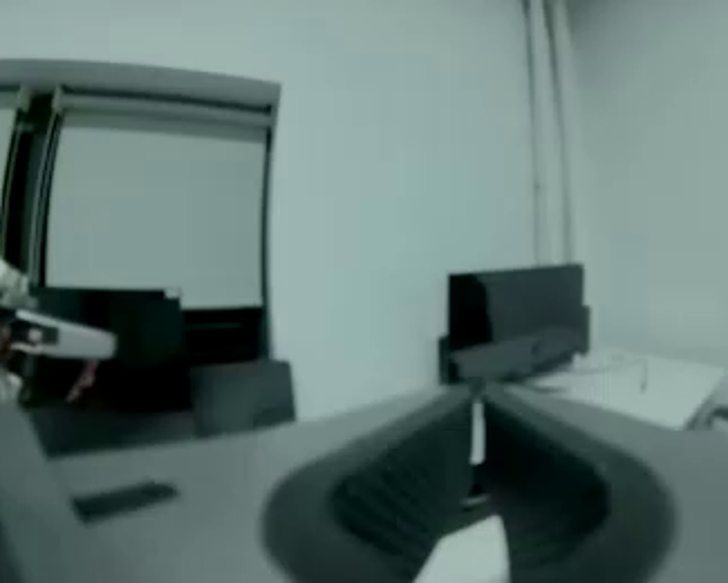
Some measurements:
Point (462, 140) lies at roughly 46.6 inches from the camera.
Point (565, 1) appears at a camera distance of 52.7 inches.
Point (372, 395) is at a depth of 44.8 inches.
